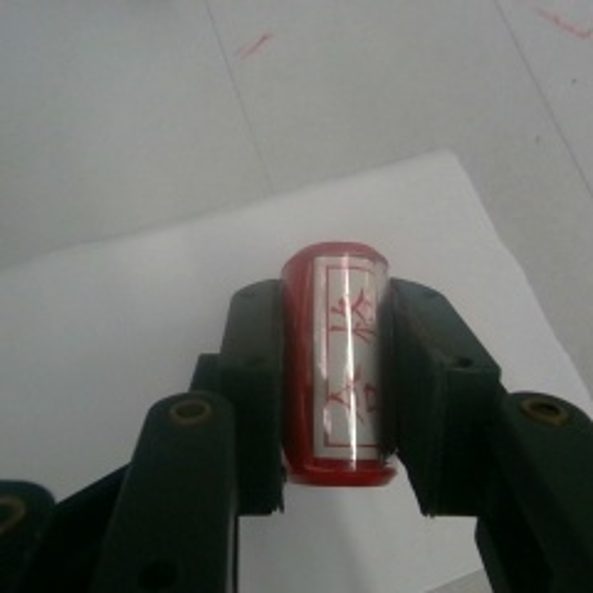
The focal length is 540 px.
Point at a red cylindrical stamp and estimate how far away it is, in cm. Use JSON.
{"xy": [334, 275], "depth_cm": 9.4}
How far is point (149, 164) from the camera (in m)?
0.15
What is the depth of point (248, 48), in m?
0.16
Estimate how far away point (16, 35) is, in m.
0.16
